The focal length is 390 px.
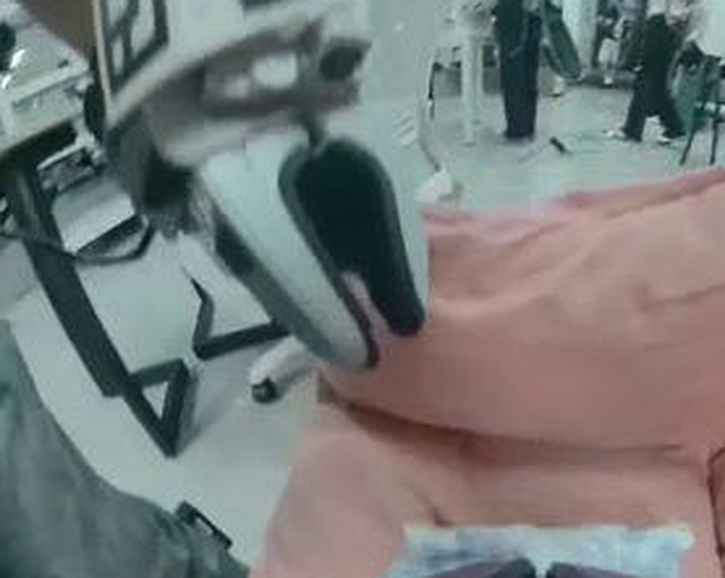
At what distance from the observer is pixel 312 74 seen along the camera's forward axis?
0.166 meters

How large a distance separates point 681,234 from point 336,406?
31.7 cm

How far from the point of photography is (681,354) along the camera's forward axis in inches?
7.67

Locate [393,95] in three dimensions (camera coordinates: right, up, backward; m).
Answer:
(0.037, 0.357, -0.744)

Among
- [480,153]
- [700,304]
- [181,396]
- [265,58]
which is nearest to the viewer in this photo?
[265,58]

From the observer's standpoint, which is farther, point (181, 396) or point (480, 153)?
point (480, 153)

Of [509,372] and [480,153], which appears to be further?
[480,153]

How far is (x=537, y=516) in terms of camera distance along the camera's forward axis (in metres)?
0.244

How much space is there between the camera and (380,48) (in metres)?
0.638

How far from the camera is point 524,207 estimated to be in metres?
0.284

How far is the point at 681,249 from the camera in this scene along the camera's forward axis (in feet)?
0.667

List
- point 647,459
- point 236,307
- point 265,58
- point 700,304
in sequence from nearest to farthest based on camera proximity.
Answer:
1. point 265,58
2. point 700,304
3. point 647,459
4. point 236,307

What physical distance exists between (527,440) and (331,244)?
206 mm

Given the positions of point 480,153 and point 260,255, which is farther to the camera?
point 480,153

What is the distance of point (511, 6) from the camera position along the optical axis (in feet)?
7.530

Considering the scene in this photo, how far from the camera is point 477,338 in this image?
0.842 ft

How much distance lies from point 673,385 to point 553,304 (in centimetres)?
10.5

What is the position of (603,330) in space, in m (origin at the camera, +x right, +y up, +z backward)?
(0.148, -0.023, -0.217)

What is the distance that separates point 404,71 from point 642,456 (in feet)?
2.466

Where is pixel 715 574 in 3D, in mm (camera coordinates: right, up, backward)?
(237, -210, -157)

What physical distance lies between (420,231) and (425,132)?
0.770 metres

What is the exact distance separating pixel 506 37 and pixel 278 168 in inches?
116.32

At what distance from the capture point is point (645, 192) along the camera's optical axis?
0.245 m
